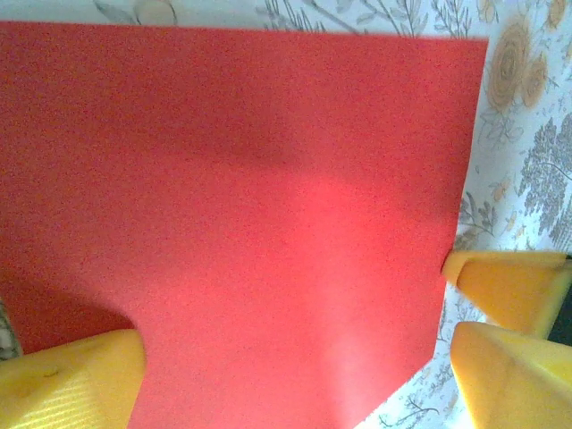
What distance lies between the red paper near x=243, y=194 and the tips of the gripper?
Options: 2.1 cm | 9.1 cm | 4.3 cm | 1.0 cm

4.3 cm

